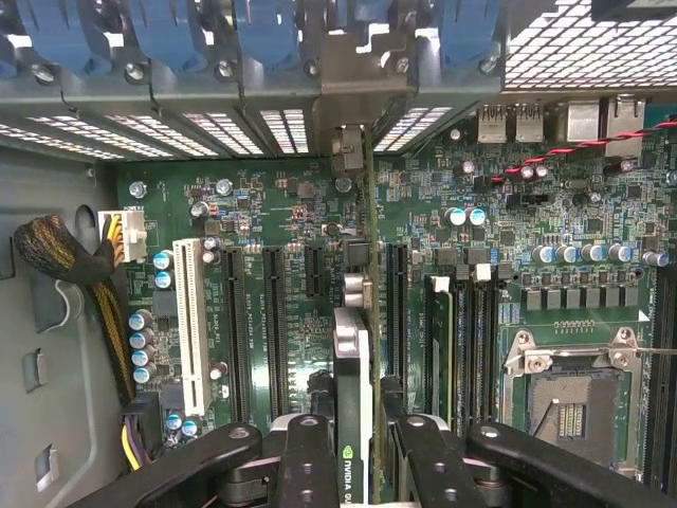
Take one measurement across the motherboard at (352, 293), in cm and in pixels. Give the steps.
True size ~ 27.5 cm
Endpoints: (128, 284), (655, 306)
Size in the image = sqrt((655 - 128)**2 + (306 - 284)**2) = 527 px
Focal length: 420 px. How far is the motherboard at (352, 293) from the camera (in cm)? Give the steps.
Depth = focal length * true size / size in the image = 420 * 27.5 / 527 = 21.9 cm
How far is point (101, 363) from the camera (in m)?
0.20
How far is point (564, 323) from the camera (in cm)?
21.8
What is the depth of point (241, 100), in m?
0.10
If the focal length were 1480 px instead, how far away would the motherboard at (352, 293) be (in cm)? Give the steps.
Depth = focal length * true size / size in the image = 1480 * 27.5 / 527 = 77.2 cm
